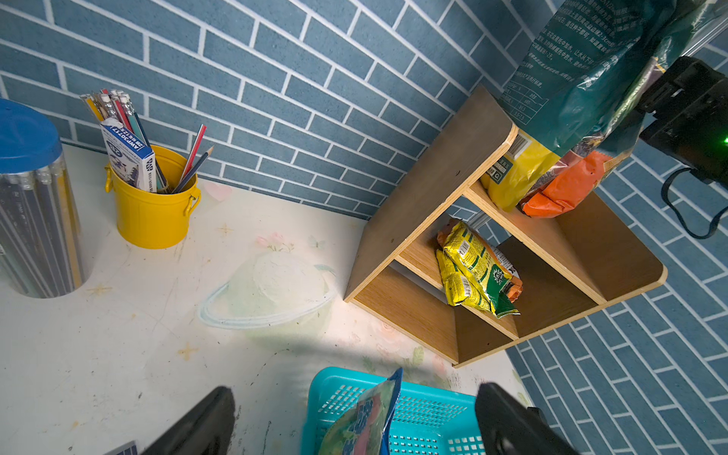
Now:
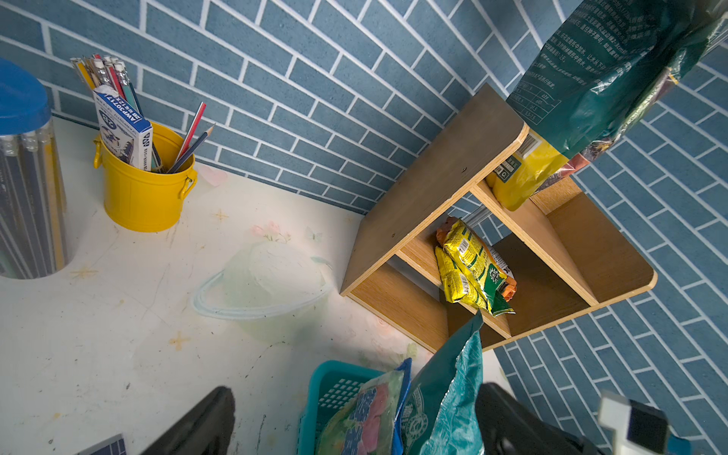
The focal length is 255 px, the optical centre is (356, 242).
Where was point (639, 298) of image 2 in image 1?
[657, 294]
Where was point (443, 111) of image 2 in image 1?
[439, 114]
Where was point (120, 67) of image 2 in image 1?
[124, 99]
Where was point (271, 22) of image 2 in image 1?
[264, 44]
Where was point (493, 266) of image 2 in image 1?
[496, 267]
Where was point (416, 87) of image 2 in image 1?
[410, 93]
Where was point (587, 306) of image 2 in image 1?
[595, 305]
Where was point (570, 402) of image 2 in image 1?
[588, 404]
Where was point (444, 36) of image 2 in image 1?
[435, 42]
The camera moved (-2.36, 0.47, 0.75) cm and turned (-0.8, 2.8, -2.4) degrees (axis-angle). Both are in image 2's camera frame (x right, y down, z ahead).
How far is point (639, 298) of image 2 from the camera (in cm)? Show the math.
Same point in image 1: (657, 294)
Lens distortion: small
Without the rotation = (657, 294) rotated by (0.8, -2.8, 2.4) degrees = (626, 299)
Parallax in x = 626 − 639 = -13 px
Pixels from centre = 626 − 356 = 270 px
Depth = (focal length × move right − pixels from centre × move ahead) / parallax = (255 × (-2.36) − 270 × 0.75) / (-13) = (-601.8 − 202.5) / (-13) = -804.3 / (-13) = 61.9 cm
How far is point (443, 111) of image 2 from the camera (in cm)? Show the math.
Same point in image 1: (439, 114)
Lens distortion: small, but non-square pixels can throw off triangulation
Depth ≈ 56.3 cm
